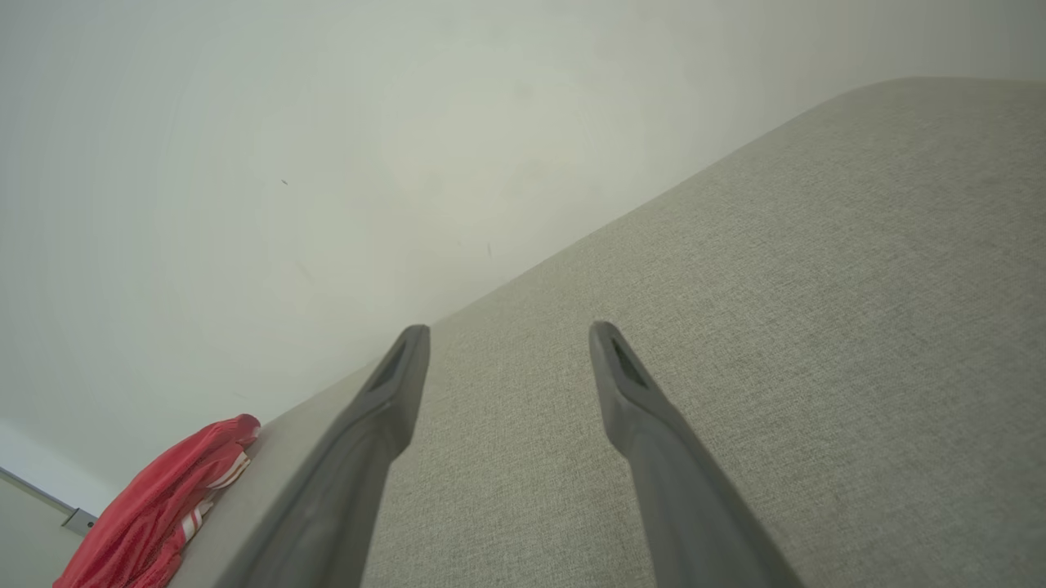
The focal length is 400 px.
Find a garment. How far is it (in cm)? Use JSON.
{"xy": [128, 554], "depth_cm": 37.8}
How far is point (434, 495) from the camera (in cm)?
26.2
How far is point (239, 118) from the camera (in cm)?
53.7
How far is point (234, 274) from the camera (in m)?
0.66
